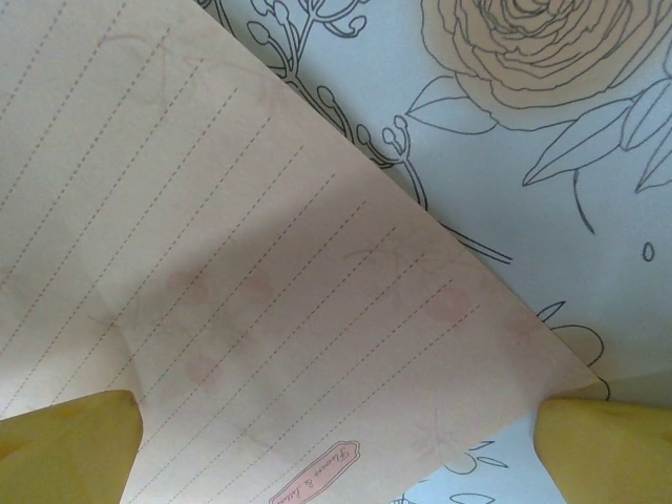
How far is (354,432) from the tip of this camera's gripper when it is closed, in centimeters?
1.7

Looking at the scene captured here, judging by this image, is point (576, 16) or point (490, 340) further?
point (490, 340)

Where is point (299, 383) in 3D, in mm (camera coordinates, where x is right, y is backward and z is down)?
(-10, -104, 33)

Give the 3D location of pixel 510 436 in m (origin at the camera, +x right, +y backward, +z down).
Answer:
(0.040, -0.094, 0.043)

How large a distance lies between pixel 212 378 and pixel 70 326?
0.143ft

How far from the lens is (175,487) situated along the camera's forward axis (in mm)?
122

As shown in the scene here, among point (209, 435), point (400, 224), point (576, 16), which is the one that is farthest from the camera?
point (209, 435)

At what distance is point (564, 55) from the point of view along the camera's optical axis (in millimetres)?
64

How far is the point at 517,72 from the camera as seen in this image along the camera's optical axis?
6.7 centimetres

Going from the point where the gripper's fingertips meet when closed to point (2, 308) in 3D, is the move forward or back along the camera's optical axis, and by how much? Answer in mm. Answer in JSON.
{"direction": "forward", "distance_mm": 23}

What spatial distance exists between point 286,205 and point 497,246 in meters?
0.044

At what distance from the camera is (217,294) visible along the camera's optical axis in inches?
3.95

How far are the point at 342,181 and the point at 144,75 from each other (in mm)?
50

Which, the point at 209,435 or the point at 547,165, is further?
the point at 209,435

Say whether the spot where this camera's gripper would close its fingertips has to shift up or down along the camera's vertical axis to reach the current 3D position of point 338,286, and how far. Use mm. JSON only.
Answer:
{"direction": "up", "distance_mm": 28}

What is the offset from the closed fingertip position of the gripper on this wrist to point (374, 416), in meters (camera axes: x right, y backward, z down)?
(0.008, -0.010, 0.006)

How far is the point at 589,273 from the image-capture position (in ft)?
0.244

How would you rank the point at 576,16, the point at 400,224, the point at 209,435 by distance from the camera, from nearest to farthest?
1. the point at 576,16
2. the point at 400,224
3. the point at 209,435

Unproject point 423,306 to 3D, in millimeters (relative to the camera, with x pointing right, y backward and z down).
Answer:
(18, -89, 12)

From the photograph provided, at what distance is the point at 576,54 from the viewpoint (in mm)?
63

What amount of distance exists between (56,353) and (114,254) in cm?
4.0

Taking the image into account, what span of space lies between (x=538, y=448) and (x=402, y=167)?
7.2 cm

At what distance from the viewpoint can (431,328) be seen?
9.0 centimetres

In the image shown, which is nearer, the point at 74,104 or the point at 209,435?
the point at 74,104

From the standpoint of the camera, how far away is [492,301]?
0.274 feet

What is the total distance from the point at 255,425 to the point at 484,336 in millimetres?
65

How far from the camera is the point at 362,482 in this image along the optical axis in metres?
0.110
